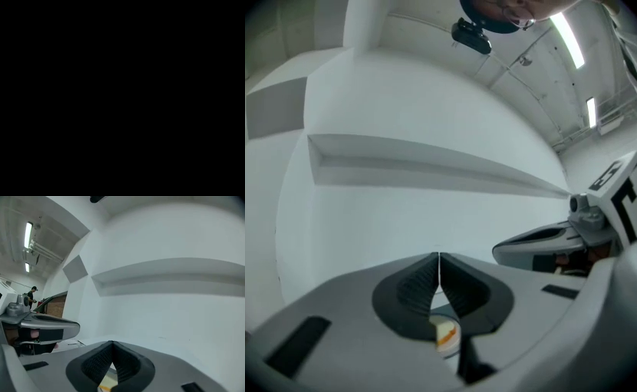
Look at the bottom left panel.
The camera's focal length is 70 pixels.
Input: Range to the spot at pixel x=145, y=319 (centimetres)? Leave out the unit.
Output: 47
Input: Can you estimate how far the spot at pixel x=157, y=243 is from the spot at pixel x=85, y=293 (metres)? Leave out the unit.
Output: 0.68
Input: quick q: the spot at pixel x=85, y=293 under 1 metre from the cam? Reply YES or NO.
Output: YES
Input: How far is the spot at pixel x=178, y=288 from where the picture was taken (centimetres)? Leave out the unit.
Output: 44
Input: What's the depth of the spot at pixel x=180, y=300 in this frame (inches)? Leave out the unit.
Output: 16
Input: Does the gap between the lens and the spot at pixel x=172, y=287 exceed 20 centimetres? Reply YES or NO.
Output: YES
